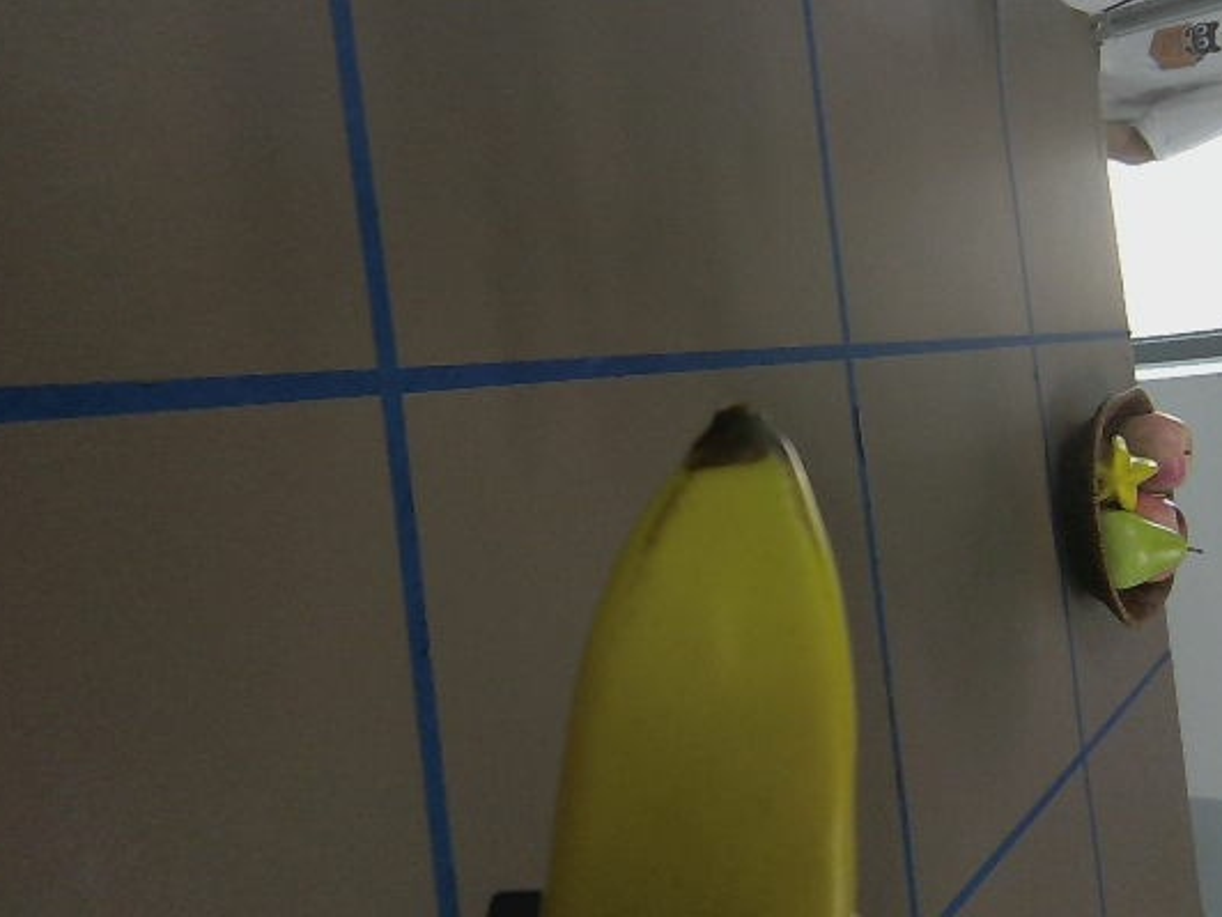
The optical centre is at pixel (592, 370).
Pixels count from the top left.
(1) Using the camera axes x right, y down, z forward, what are the x, y, z coordinates of the banana in centimeters?
Solution: 1.3, 3.9, 11.5
(2) Give the position of the green mango in the camera frame (x right, y down, z forward), in centimeters.
Solution: 53.1, 17.5, 103.2
